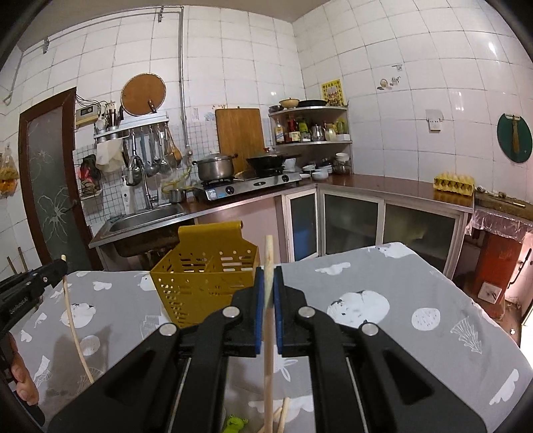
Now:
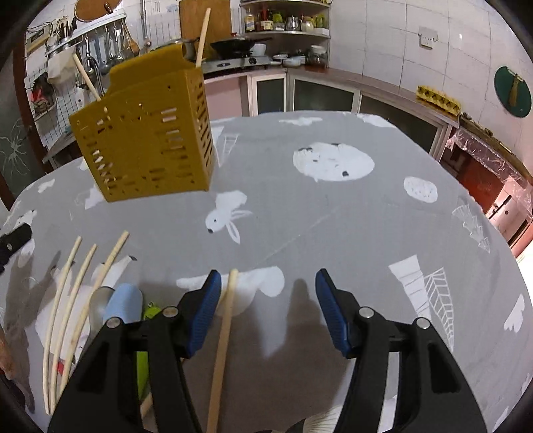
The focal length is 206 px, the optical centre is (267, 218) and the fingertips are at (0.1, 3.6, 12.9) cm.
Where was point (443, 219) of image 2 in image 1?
[442, 340]
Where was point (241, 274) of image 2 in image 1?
[291, 399]
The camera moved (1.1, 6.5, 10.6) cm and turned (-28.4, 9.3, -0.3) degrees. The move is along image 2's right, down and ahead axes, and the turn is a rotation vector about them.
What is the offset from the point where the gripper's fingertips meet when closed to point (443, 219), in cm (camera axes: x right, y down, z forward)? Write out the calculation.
In image 1: (442, 340)
Lens distortion: too large to triangulate
Depth ≈ 17.7 cm
Right of the camera ≈ 20.9 cm
Down from the camera ≈ 0.1 cm
Offset = (right, down, depth) − fingertips = (20.9, 0.1, 17.7) − (0.1, 3.6, 12.9) = (20.8, -3.5, 4.8) cm
Between the fingers? no
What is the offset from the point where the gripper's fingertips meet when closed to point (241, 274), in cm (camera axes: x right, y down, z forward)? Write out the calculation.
In image 1: (291, 399)
Lens distortion: too large to triangulate
Depth ≈ 14.8 cm
Right of the camera ≈ -1.9 cm
Down from the camera ≈ 4.2 cm
Offset = (right, down, depth) − fingertips = (-1.9, 4.2, 14.8) − (0.1, 3.6, 12.9) = (-2.0, 0.6, 1.9) cm
Between the fingers? no
